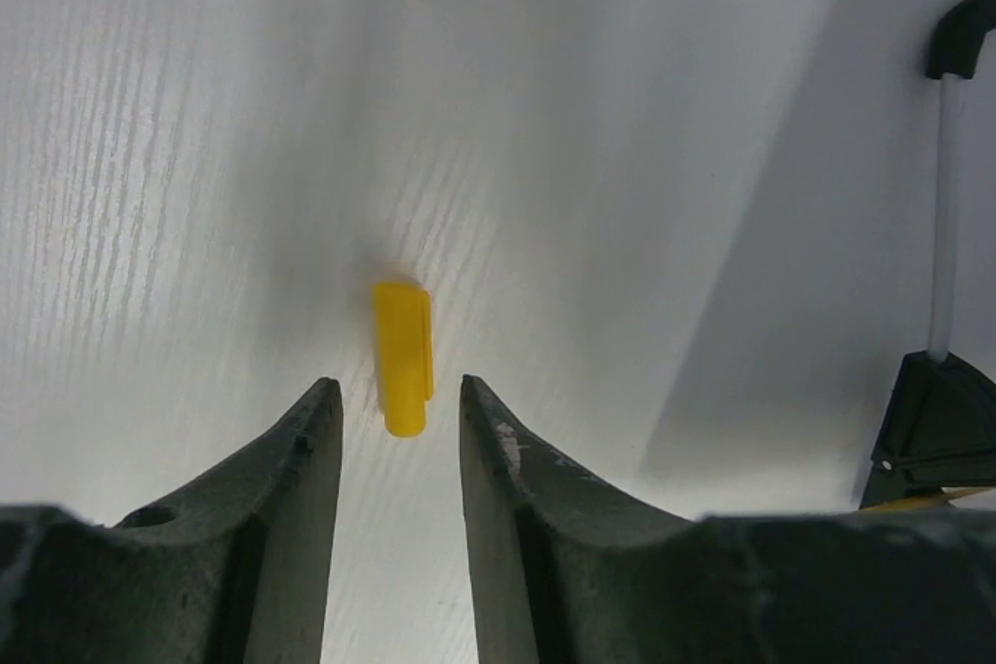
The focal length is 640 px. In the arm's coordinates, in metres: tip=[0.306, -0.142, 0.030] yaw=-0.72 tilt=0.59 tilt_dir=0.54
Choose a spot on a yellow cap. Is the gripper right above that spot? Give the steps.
Yellow cap: pixel (402, 302)
Spot straight below the gripper: (384, 362)
Error right in the image ≈ 0.004 m
Error up in the image ≈ 0.017 m
Image right, in the arm's axes = (cos(yaw), sin(yaw)) = (cos(-0.72), sin(-0.72)) = (0.752, -0.659)
Image up, in the arm's axes = (-sin(yaw), cos(yaw)) = (0.659, 0.752)
Move = error right × image right + error up × image up = 0.004 × (0.752, -0.659) + 0.017 × (0.659, 0.752) = (0.014, 0.010) m
New position = tip + move = (0.306, -0.142) + (0.014, 0.010) = (0.320, -0.132) m
Length of the move = √(0.014² + 0.010²) = 0.017 m
Lined up (within 0.02 m)? 0.017 < 0.02, so yes
